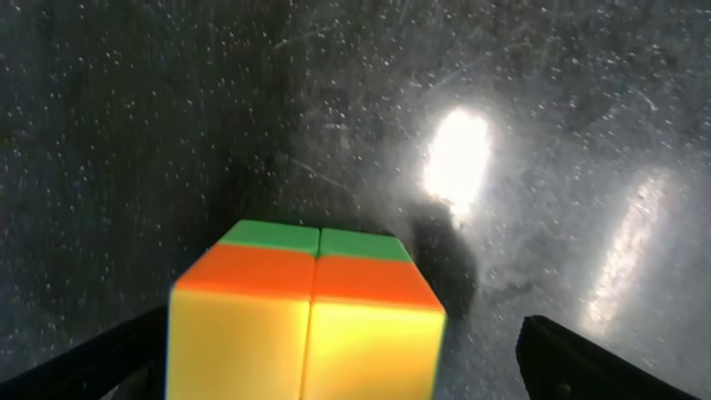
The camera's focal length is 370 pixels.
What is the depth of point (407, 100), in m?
0.114
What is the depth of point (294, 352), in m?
0.069
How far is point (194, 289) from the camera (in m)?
0.066
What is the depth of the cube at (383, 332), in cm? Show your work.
Actual span ≈ 2.6 cm
Edge pixels: (309, 326), (441, 338)
Span in the image = √((441 − 309)² + (338 − 326)²) = 133 px
Depth = focal length × actual span ÷ span in the image = 370 × 2.6 ÷ 133 = 7.2 cm
